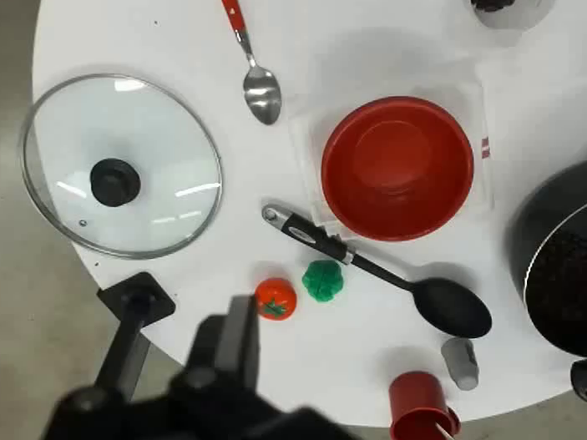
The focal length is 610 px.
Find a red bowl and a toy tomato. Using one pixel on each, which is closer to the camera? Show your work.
Red bowl: at (399, 167), depth ≈ 71.1 cm
Toy tomato: at (275, 297), depth ≈ 80.1 cm
Comparison: 71.1 < 80.1
Answer: red bowl
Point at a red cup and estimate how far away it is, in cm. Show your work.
Position in the image: (419, 407)
Opposite edges: (390, 410), (451, 409)
Apparent span = √((451 - 390)² + (410 - 409)²) = 61 px
Physical span ≈ 8.3 cm
Depth = focal length × physical span / apparent span = 610 × 8.3 / 61 = 83.0 cm
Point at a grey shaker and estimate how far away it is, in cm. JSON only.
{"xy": [461, 363], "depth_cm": 83.9}
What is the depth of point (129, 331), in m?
0.762
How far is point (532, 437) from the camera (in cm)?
206.7
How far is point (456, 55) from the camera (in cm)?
67.3
